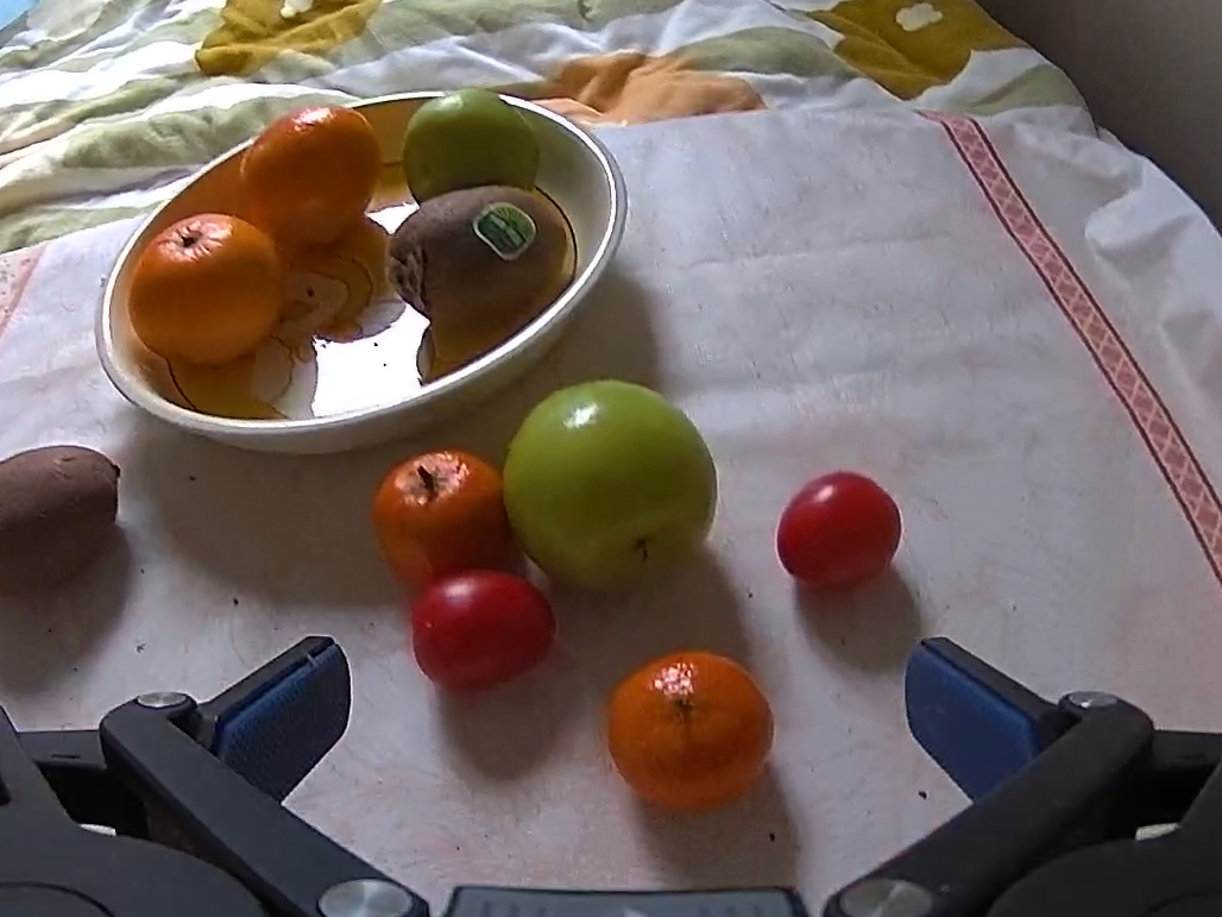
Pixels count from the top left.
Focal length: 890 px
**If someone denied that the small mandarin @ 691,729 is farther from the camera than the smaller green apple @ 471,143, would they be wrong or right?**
right

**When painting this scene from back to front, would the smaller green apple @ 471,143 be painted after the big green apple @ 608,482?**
no

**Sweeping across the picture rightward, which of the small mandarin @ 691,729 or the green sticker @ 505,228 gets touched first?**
the green sticker

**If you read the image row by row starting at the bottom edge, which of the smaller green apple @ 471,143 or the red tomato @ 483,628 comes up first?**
the red tomato

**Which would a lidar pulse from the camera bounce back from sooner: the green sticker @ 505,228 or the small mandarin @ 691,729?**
the small mandarin

